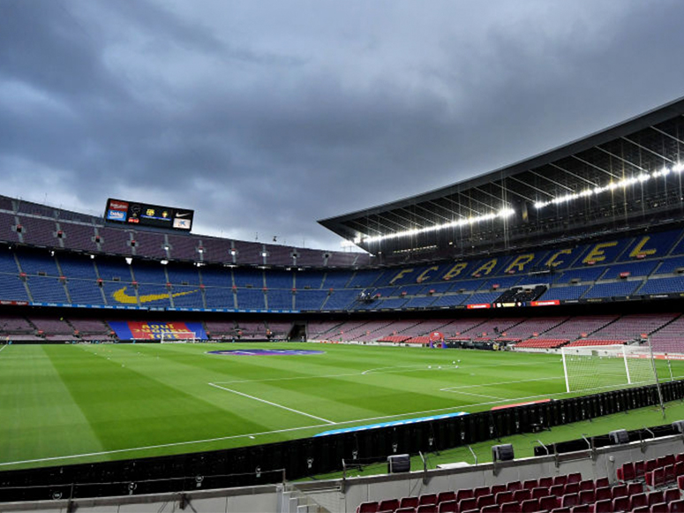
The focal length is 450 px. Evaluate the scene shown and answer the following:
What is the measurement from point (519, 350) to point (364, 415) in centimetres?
3254

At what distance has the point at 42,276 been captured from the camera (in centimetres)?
6718

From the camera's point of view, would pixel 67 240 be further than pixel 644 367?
Yes

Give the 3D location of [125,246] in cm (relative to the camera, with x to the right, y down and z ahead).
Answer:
(-3406, -153, 7692)

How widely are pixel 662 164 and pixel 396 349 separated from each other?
33.4 metres

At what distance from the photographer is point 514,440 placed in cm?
1329

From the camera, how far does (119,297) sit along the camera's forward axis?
69.9m

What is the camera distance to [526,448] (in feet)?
40.3

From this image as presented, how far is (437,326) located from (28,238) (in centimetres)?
5805

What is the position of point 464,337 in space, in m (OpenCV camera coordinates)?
(15.26, 10.05, 54.22)

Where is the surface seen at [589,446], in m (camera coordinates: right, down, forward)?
(5.63, 4.32, 9.64)

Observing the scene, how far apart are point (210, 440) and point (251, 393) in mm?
7837

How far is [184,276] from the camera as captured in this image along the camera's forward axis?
79769mm

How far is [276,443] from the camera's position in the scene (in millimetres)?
10178

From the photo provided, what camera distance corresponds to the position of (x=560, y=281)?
50.4 metres

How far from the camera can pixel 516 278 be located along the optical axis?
185 ft

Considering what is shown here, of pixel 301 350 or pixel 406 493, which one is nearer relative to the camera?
pixel 406 493

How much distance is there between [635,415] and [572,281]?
122 ft

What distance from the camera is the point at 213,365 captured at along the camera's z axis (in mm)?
33586

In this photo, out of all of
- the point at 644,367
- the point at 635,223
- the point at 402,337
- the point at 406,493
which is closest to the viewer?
the point at 406,493

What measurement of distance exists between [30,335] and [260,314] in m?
31.2

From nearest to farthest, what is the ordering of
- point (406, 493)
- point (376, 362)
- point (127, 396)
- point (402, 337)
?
point (406, 493) → point (127, 396) → point (376, 362) → point (402, 337)
